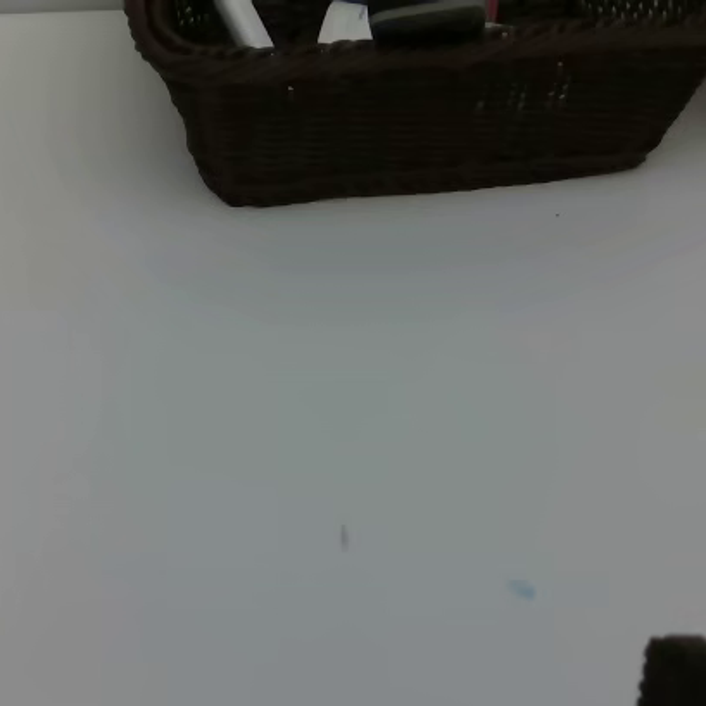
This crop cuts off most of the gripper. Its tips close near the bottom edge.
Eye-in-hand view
Prompt: Is the dark basket @ 416,123 less than 200 mm from where the fingers end?
[A] Yes
[B] No
Response: B

